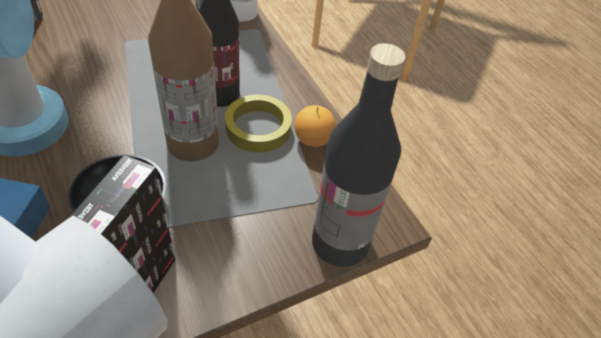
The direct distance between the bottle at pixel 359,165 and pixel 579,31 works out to 87.0 inches.
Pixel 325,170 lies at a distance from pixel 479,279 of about 41.4 inches.
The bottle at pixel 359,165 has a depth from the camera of 20.0 inches.
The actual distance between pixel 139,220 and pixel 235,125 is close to 11.1 inches.
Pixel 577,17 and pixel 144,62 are 85.9 inches apart.
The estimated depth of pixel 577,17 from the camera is 92.7 inches.
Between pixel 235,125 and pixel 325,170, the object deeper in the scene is pixel 235,125.
